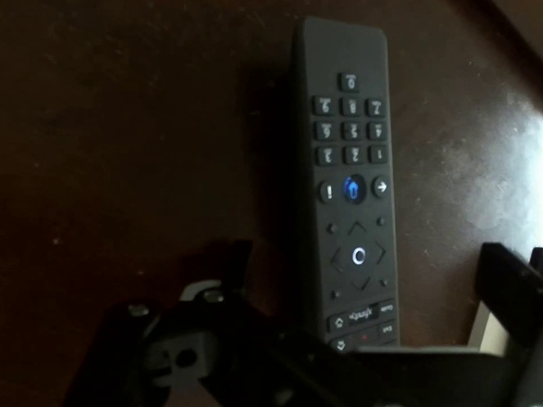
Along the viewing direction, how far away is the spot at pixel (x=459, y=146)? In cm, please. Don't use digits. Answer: Twenty-three centimetres.
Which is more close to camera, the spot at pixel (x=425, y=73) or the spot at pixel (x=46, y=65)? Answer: The spot at pixel (x=46, y=65).
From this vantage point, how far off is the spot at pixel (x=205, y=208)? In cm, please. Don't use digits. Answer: Sixteen centimetres.
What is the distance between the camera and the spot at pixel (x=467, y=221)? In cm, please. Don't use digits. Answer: Twenty-four centimetres.
